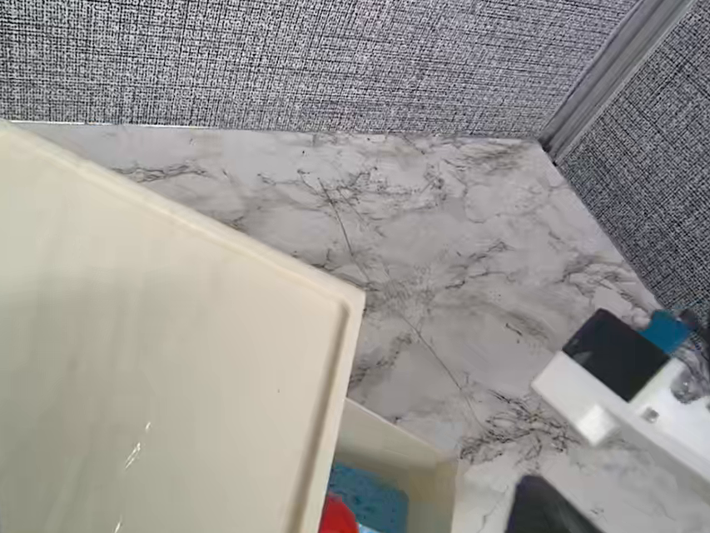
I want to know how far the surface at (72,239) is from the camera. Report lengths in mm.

219

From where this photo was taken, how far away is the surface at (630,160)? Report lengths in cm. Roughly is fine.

83

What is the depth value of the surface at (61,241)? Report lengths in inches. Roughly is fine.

9

